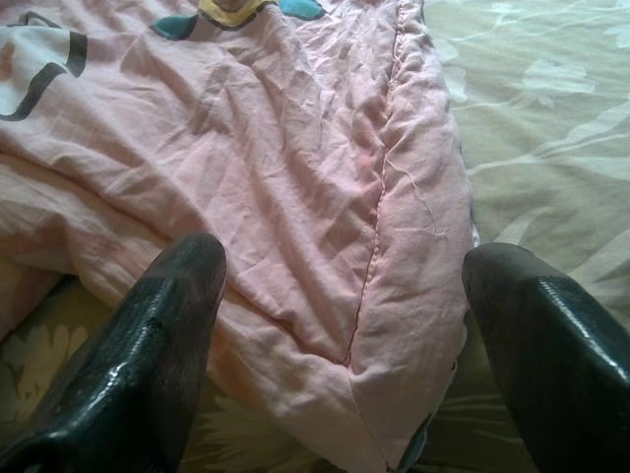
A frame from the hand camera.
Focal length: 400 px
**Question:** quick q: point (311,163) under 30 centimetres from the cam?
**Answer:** yep

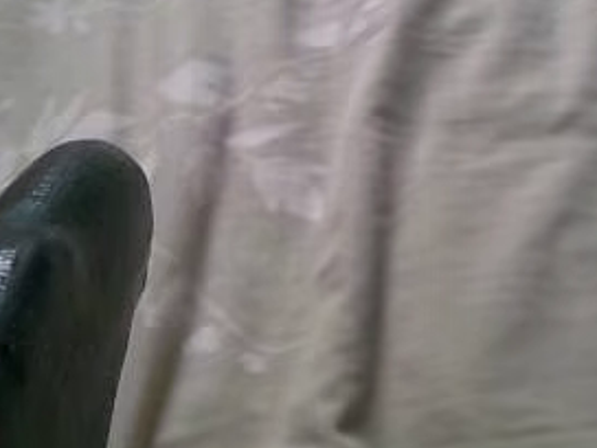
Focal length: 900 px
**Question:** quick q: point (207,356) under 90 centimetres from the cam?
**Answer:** yep

